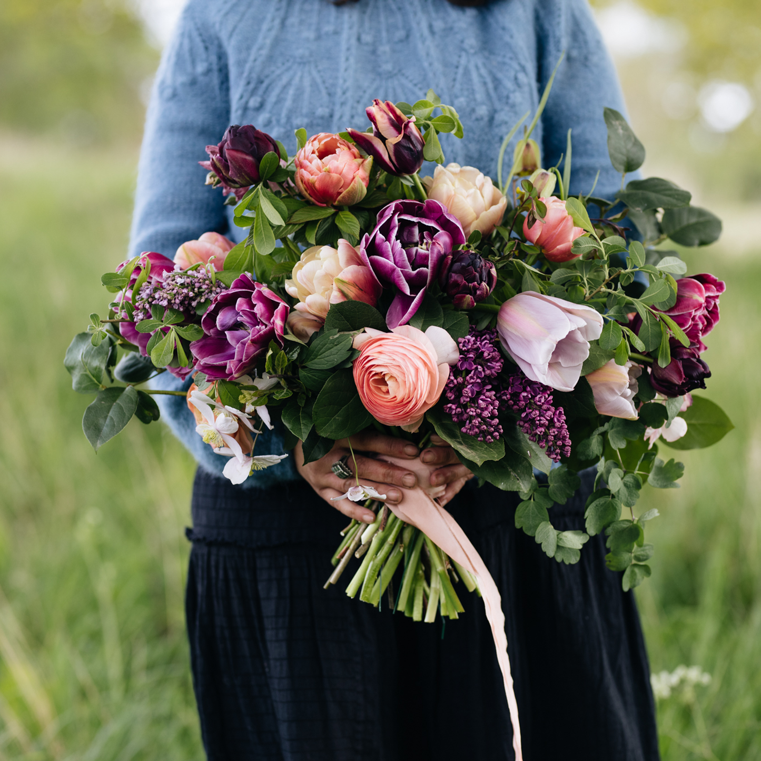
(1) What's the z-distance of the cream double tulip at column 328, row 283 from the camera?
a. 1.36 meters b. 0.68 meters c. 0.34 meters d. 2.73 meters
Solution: b
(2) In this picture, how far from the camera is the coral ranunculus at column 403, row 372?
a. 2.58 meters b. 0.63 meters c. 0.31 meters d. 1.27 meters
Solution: b
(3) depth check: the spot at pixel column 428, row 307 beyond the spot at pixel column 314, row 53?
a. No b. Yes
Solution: a
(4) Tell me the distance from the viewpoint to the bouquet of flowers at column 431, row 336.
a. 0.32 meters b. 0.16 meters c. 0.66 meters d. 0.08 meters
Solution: c
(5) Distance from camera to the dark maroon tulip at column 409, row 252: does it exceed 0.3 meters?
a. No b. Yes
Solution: b
